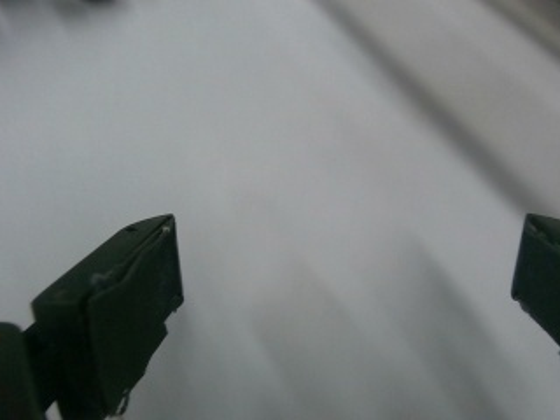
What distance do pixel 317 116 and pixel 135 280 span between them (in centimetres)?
10.7

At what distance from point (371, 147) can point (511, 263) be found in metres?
0.066

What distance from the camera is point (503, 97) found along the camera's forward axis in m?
0.154

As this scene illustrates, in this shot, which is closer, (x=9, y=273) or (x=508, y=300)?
(x=508, y=300)

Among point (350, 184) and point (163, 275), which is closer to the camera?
point (163, 275)

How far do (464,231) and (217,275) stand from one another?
8.8cm

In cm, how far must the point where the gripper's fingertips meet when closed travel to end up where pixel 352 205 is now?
3.0

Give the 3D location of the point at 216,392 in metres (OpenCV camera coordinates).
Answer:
(-0.019, 0.056, 0.118)

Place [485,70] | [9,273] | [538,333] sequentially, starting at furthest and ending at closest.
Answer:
[485,70] > [9,273] > [538,333]

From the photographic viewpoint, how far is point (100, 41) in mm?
187

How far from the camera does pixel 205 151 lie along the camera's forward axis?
0.155 metres

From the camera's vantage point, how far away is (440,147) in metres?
0.146

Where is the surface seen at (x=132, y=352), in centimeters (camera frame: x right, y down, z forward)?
(-2.7, 2.7, 7.3)

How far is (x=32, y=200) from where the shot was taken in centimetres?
15.2

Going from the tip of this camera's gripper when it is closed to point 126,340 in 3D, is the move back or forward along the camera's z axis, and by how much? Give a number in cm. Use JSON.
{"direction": "back", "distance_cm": 4.0}

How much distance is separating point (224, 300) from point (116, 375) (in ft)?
0.204

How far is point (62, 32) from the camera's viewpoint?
7.55 inches

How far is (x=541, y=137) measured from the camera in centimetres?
14.4

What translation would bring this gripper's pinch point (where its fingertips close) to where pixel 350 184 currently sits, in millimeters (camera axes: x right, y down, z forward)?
(8, -18, 31)

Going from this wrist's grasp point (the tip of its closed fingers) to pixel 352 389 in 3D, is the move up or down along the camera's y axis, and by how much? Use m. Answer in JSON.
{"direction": "down", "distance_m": 0.046}

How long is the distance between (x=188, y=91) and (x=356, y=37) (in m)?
0.081

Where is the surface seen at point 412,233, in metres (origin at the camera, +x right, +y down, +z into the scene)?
(0.047, 0.008, 0.132)

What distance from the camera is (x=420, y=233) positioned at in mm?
131

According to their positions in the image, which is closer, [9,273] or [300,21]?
[9,273]

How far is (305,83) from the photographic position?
0.166 metres

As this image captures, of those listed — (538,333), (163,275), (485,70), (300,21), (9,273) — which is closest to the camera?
(163,275)

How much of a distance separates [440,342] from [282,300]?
0.052m
